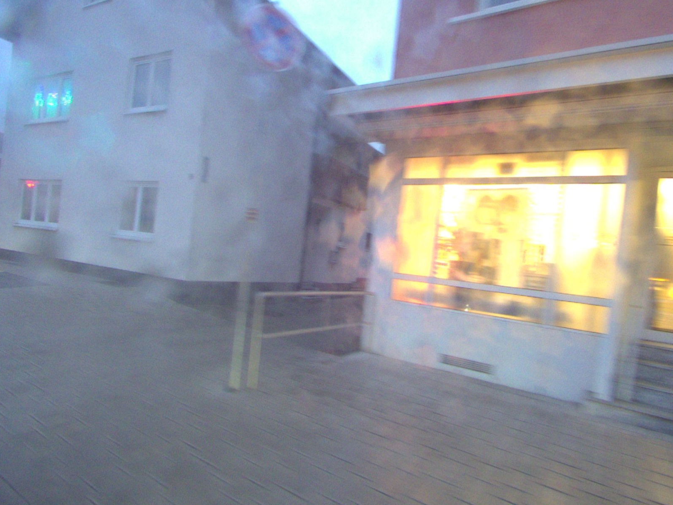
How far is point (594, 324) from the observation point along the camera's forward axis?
465 cm

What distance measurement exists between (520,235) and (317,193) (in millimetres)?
7807

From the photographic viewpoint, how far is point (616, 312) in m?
4.31

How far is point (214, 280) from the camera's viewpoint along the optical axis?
30.0ft

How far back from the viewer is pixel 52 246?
11.0 metres

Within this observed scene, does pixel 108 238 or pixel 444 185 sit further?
pixel 108 238

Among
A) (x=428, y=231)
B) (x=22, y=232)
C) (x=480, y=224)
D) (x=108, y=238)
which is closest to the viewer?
(x=480, y=224)

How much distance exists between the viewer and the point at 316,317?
32.2 feet

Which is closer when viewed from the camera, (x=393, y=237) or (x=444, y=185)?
(x=444, y=185)

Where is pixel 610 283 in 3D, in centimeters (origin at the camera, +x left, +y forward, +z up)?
(-306, 455, -33)

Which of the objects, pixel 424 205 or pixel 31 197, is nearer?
pixel 424 205

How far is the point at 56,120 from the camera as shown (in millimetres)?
11387

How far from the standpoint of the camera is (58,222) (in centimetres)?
1106

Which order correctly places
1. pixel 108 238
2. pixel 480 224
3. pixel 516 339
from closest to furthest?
pixel 516 339 < pixel 480 224 < pixel 108 238

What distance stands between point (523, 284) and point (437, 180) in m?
1.78

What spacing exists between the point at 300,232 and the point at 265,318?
3.51m

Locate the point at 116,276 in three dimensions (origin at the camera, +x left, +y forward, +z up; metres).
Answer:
(5.06, 9.68, -0.54)

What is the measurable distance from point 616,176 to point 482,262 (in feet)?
5.76

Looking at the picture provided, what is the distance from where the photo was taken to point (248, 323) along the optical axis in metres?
8.08

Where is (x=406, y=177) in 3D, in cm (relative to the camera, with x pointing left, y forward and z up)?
(-104, 612, 106)

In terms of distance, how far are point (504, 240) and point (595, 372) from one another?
179 centimetres

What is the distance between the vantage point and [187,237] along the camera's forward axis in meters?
8.61

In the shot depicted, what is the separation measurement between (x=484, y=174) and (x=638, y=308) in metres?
2.58
